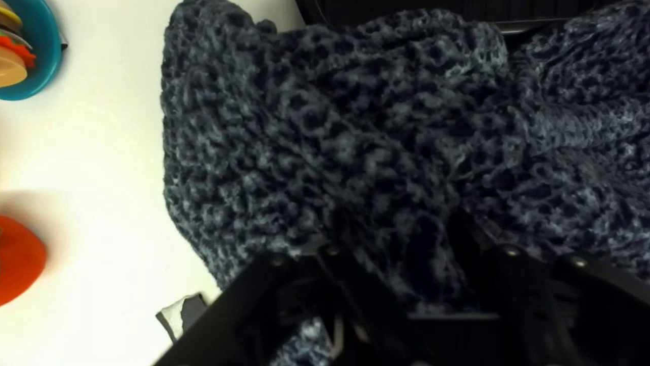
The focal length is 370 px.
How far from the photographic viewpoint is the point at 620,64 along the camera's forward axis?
27.0cm

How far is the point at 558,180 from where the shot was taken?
17.1 cm

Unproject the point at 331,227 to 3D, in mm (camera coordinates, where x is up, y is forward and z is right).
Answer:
(-17, 148, 3)

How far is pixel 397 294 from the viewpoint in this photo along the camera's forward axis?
0.136 metres

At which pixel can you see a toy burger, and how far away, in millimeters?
[11, 55], 282 millimeters

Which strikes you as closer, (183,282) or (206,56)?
(206,56)

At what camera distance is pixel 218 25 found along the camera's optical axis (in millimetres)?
178

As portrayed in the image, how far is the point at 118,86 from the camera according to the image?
32.3 cm

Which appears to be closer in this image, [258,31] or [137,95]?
[258,31]

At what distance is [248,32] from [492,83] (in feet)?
0.432

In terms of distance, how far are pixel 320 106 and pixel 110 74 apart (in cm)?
26.3

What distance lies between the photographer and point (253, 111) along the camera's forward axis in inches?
6.24

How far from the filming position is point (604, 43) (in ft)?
0.858

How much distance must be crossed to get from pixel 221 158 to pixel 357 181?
0.079 metres

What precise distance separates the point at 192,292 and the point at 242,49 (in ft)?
0.883

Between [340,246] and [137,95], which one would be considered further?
[137,95]

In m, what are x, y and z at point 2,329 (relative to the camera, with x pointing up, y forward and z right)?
(-0.147, 0.379, -0.325)

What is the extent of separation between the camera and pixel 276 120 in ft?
0.490
